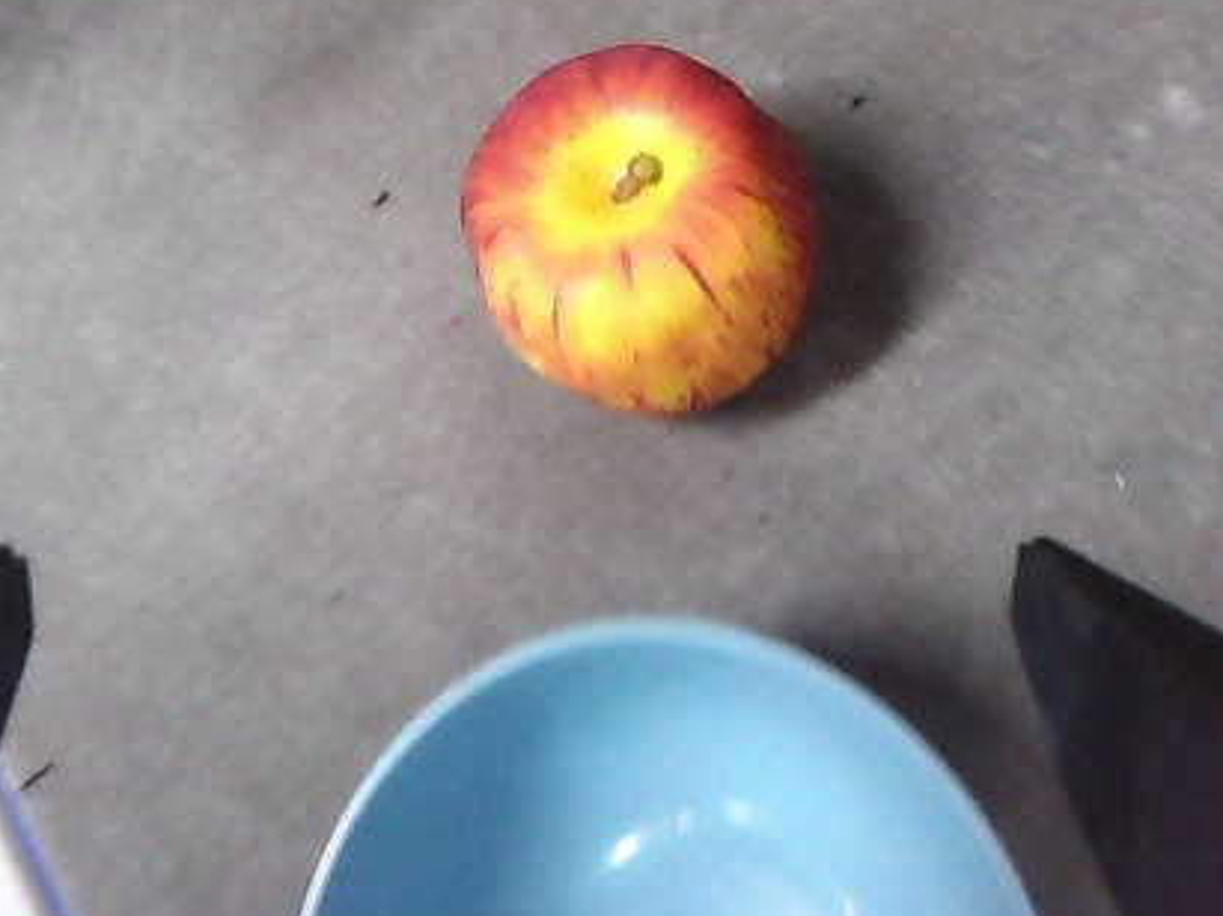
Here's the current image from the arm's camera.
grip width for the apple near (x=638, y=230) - 2.9 inches.
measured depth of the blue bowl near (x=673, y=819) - 10.3 inches.
